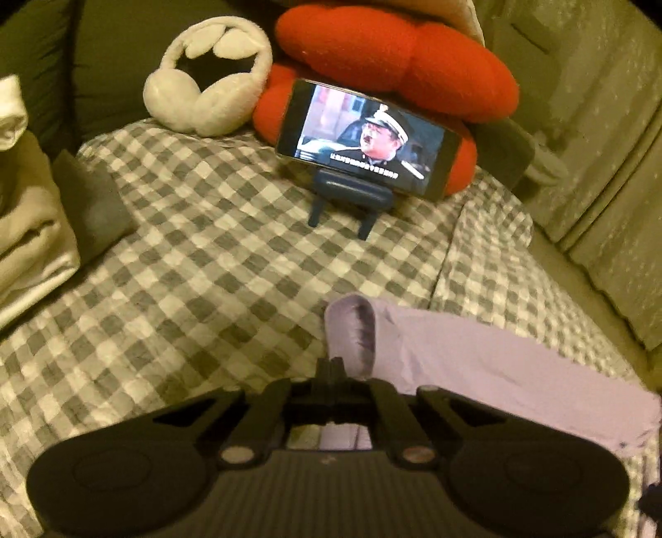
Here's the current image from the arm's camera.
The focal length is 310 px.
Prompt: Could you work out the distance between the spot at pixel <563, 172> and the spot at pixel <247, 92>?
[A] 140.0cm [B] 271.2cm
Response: [A] 140.0cm

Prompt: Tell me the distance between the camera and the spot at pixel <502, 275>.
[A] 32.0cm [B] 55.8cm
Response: [A] 32.0cm

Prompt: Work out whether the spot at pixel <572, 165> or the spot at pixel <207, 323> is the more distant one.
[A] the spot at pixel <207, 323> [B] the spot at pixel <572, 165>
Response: [B] the spot at pixel <572, 165>

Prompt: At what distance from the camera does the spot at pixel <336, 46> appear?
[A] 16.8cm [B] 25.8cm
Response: [B] 25.8cm

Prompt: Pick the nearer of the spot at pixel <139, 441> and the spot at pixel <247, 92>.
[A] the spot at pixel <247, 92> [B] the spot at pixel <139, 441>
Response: [B] the spot at pixel <139, 441>

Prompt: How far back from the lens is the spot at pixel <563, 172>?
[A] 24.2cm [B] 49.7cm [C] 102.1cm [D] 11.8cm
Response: [C] 102.1cm

